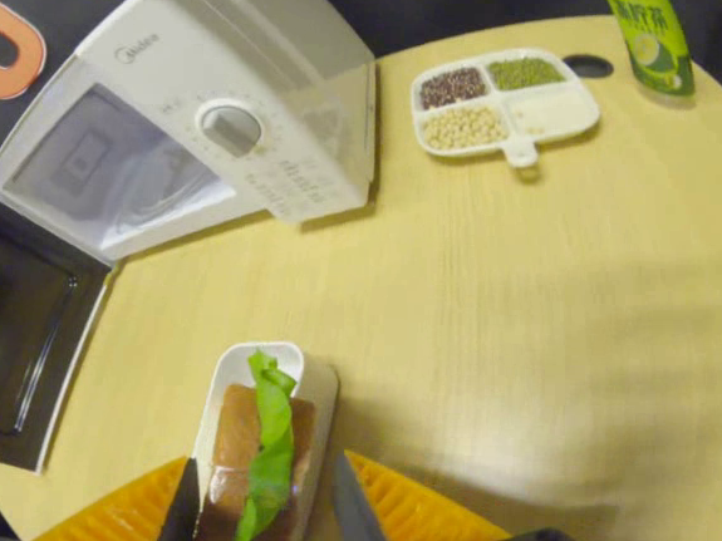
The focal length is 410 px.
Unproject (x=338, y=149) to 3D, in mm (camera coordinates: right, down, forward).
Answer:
(-12, -98, 281)

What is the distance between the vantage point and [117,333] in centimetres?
41.3

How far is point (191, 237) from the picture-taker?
0.444m

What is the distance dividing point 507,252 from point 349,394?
0.477ft

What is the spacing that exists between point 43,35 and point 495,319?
91.4cm

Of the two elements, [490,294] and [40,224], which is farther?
[40,224]

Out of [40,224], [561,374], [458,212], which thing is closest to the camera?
[561,374]

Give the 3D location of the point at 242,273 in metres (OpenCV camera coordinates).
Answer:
(-0.110, 0.002, 0.366)

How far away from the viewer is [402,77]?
41.8 cm

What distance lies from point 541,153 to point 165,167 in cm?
37.0

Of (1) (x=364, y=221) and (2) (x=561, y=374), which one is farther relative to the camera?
(1) (x=364, y=221)

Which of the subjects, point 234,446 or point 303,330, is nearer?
point 234,446

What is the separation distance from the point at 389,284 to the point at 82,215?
0.416 m

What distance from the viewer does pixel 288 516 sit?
117 mm

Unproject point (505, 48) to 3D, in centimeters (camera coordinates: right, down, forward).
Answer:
(18.3, -27.9, 36.9)

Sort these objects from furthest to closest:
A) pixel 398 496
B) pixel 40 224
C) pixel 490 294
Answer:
pixel 40 224, pixel 490 294, pixel 398 496

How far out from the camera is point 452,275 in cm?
26.4

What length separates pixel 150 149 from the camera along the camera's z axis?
0.361 meters

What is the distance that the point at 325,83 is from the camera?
0.284 m

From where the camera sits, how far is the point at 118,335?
408mm

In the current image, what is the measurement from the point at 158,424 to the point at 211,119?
11.47 inches

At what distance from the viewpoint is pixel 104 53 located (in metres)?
0.178

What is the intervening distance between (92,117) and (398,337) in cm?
33.6
